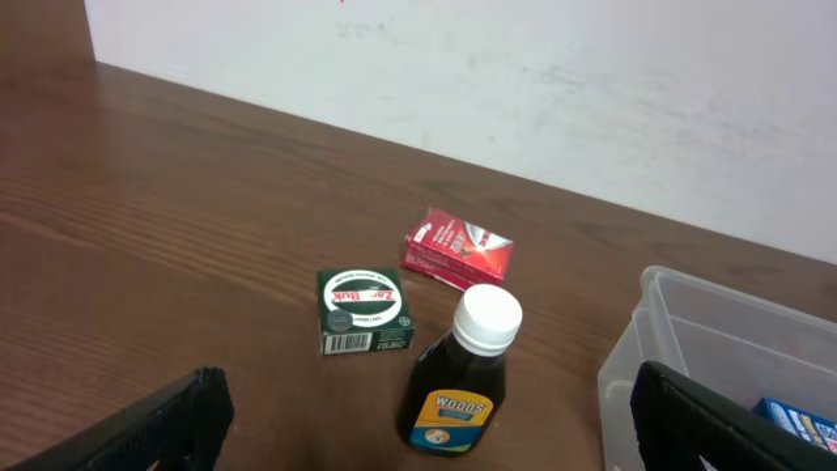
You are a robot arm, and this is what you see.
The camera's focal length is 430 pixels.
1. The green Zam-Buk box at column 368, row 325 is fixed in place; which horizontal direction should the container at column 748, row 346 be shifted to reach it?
Left
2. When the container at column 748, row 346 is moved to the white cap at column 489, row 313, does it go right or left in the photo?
Left
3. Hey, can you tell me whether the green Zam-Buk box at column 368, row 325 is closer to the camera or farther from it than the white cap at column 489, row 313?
Farther
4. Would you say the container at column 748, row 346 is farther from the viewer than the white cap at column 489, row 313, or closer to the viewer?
Farther
